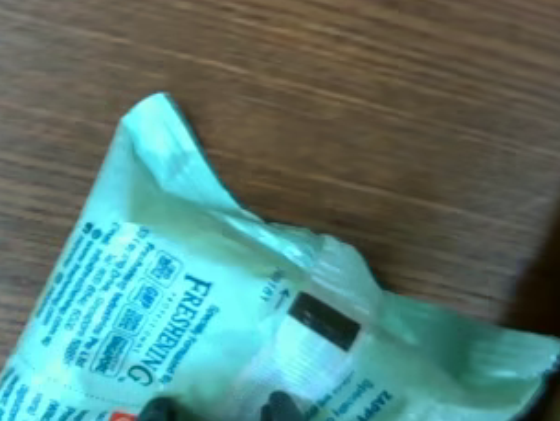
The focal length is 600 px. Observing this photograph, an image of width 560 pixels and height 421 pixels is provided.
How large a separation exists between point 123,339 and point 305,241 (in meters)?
0.035

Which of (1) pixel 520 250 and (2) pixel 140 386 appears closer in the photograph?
(2) pixel 140 386

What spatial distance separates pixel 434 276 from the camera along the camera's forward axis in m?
0.118

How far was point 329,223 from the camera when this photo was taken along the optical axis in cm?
11.2

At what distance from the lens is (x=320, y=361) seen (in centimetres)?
9.2

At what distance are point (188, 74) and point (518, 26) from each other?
0.196 ft

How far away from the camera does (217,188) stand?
0.106 metres

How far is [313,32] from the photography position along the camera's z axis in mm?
106

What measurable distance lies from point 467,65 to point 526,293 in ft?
0.151

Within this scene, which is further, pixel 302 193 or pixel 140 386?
pixel 302 193

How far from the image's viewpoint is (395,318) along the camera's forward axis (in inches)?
4.15

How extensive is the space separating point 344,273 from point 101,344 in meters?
0.042

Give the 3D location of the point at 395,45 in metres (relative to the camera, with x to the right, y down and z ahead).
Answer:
(0.020, -0.029, 0.108)

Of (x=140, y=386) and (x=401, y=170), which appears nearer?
(x=140, y=386)

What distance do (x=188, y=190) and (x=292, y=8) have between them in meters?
0.036

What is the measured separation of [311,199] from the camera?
11.1cm

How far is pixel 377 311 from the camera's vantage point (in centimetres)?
10.4

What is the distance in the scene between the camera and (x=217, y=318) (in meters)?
0.091

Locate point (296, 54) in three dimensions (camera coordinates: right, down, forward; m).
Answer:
(0.003, -0.027, 0.106)

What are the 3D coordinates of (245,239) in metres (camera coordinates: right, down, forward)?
(-0.006, 0.005, 0.100)
